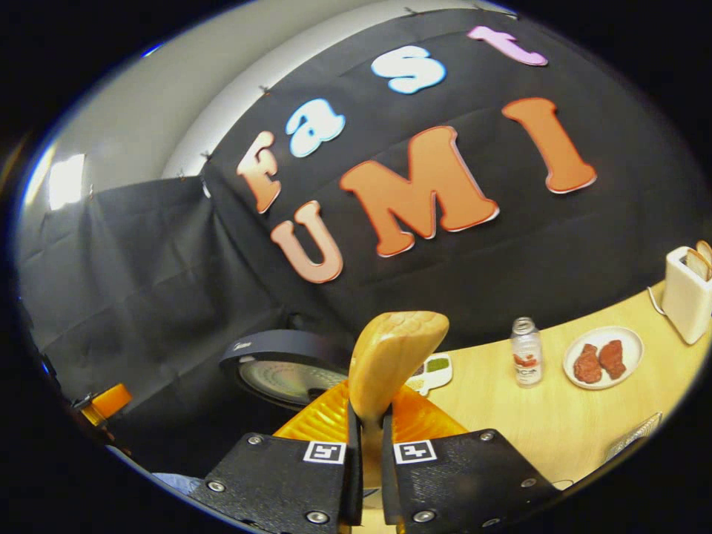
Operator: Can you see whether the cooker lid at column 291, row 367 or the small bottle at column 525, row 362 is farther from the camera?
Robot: The small bottle.
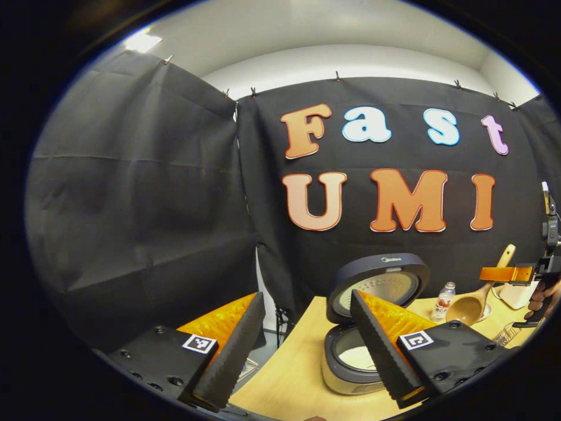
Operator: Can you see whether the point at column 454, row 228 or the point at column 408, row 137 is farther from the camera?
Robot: The point at column 408, row 137.
